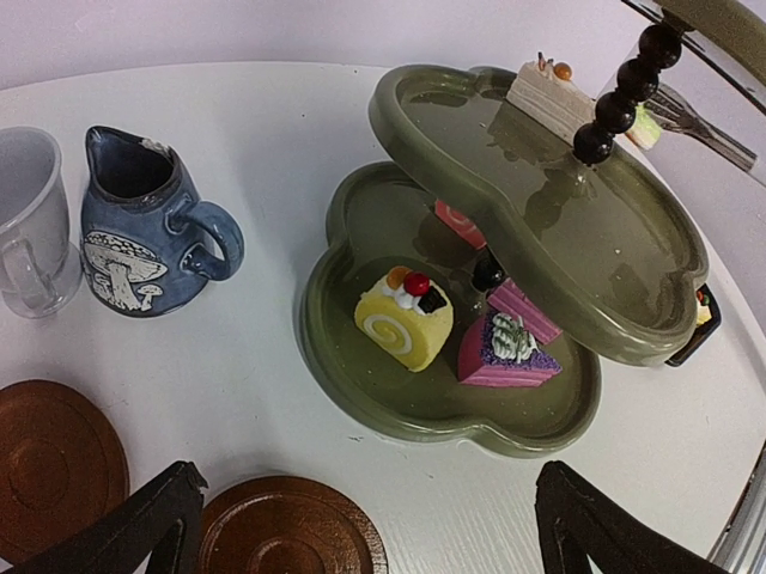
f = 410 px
If the pale cup is going to bump into the yellow roll by moving sideways, it has to move which way in the picture, right or left? -> right
If the pink wedge were removed, would the number of items to the left of the gripper, from the camera's view, go down? -> no
If you listed the objects in the order a Hebrew reader scans a line, which comes last, the yellow roll or the pale cup? -> the pale cup
Is the sign of range_to(the pink wedge) minus range_to(the pale cup) positive or negative? -> positive
Does the left side of the frame lie nearer to the pink wedge than the right side does? -> no
